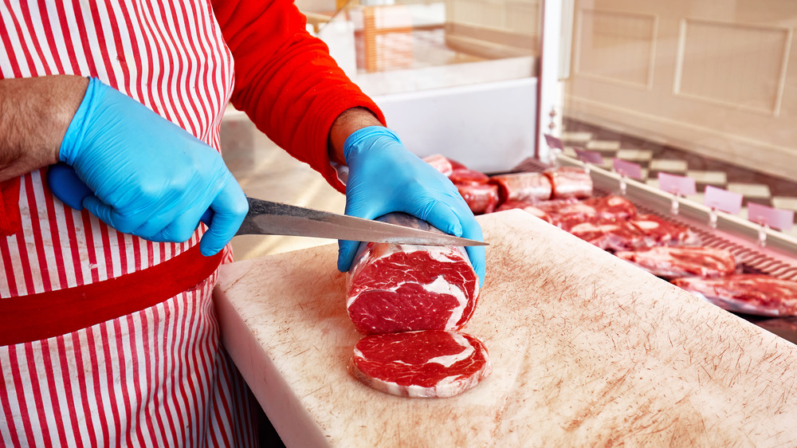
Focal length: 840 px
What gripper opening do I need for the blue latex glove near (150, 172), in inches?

3.9

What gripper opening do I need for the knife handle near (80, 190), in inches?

1.0

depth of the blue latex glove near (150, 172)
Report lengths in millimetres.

689

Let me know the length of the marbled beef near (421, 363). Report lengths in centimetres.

12.7

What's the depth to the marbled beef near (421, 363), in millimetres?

781

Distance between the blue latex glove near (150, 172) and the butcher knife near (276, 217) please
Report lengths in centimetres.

13.8

